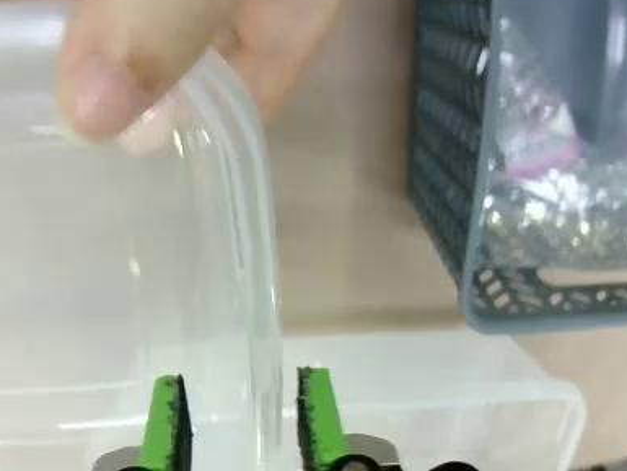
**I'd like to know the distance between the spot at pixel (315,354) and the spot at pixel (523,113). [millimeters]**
210

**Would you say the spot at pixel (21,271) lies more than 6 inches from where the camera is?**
yes

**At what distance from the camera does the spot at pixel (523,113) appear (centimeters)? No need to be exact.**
33

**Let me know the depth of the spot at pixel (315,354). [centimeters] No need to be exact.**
40

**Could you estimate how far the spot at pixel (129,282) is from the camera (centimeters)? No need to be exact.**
32

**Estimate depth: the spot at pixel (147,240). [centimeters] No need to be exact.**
31

